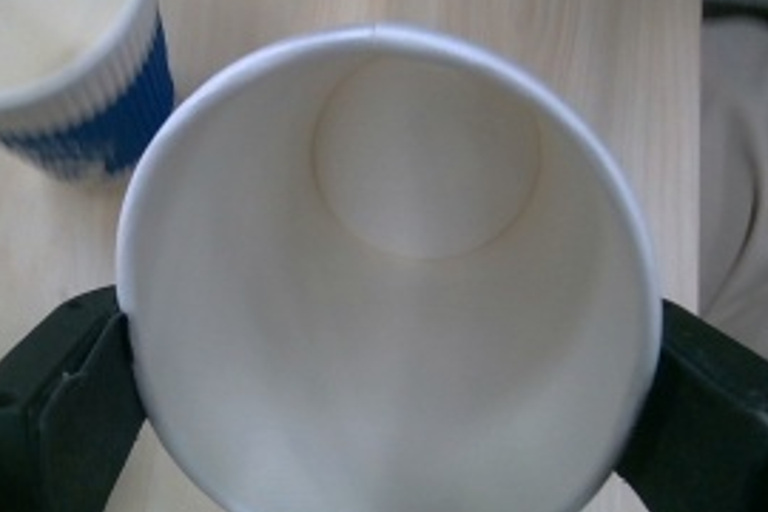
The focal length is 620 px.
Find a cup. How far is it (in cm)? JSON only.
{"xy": [391, 300], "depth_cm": 13.9}
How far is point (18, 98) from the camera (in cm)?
14.7
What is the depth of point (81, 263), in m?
0.229
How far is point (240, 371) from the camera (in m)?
0.105
